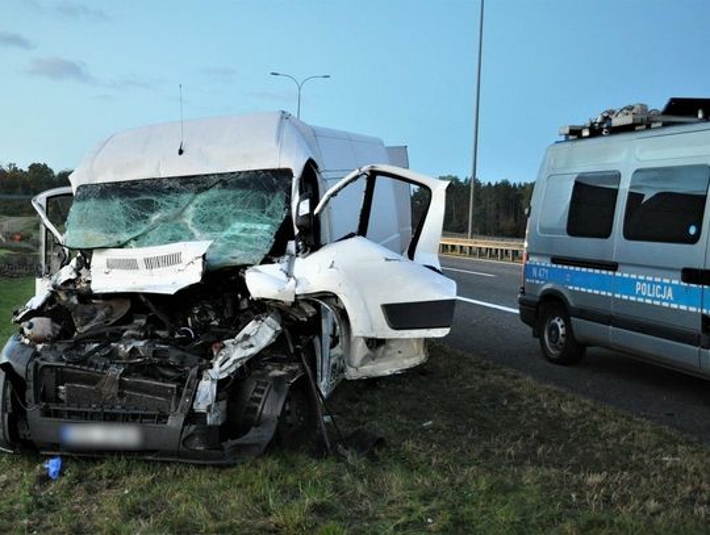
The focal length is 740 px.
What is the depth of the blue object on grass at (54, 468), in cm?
456.8
